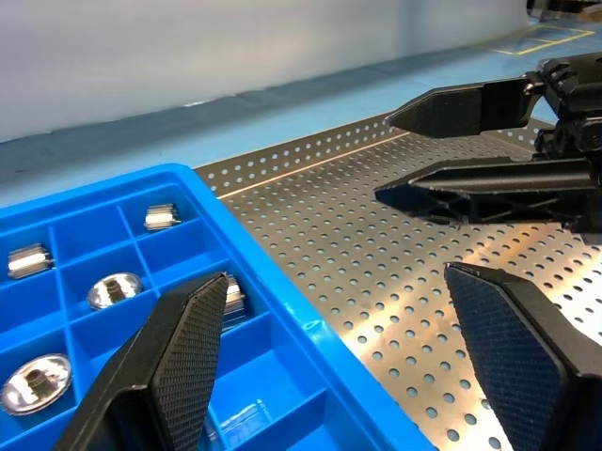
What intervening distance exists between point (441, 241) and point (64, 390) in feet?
0.94

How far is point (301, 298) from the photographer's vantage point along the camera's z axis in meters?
0.20

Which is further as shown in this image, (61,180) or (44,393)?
(61,180)

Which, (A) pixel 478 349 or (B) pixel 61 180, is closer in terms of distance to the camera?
(A) pixel 478 349

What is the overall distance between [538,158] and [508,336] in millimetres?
120

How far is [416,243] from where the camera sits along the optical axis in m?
0.32

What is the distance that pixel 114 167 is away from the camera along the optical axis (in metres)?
0.43

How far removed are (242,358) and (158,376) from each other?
164 mm

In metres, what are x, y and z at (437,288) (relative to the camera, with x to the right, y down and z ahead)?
(0.101, 0.046, 0.279)

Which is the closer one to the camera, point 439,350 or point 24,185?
point 439,350

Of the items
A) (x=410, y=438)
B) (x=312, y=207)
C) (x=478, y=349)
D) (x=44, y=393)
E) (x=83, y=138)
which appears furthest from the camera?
(x=83, y=138)

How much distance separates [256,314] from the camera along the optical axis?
0.23 m

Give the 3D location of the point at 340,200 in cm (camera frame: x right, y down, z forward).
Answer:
(3.7, -2.8, 37.1)

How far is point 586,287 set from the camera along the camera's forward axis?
280 millimetres

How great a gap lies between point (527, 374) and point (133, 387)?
0.07 metres

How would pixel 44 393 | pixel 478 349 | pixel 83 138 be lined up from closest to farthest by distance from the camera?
pixel 478 349
pixel 44 393
pixel 83 138

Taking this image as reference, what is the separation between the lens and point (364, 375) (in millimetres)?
165

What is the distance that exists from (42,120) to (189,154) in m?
0.23

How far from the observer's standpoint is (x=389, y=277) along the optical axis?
0.29 metres

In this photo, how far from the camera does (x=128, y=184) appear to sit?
29.7 cm

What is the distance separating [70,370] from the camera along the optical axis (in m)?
0.20

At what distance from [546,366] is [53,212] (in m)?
0.32

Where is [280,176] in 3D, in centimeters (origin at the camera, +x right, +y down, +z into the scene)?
(-2.6, -5.8, 41.5)
